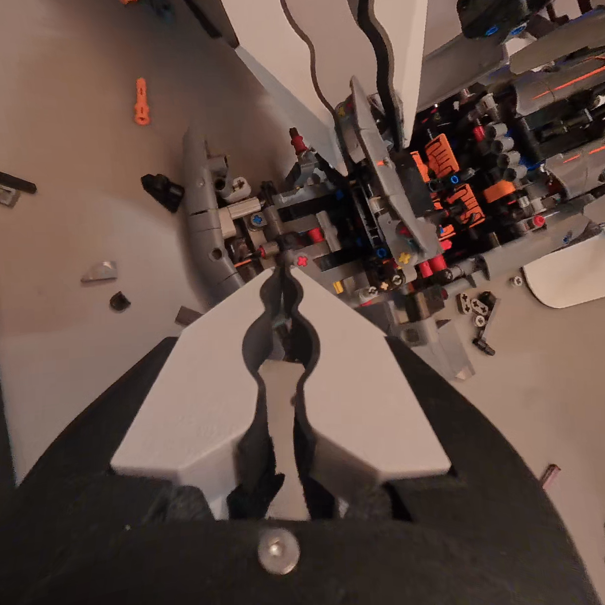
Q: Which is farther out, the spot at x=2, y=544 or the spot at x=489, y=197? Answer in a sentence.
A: That would be the spot at x=489, y=197.
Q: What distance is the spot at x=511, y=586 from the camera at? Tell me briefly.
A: Estimated at 1.9 inches.
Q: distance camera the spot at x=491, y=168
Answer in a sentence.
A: It's 8.0 inches away.
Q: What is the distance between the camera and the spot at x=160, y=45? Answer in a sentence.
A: It's roughly 7.8 inches from the lens.
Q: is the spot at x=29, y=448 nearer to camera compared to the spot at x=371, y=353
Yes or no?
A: no
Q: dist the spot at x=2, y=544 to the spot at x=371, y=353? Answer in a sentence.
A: My estimate is 3.1 inches.
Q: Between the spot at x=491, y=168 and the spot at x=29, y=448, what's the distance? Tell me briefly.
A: approx 10.4 inches
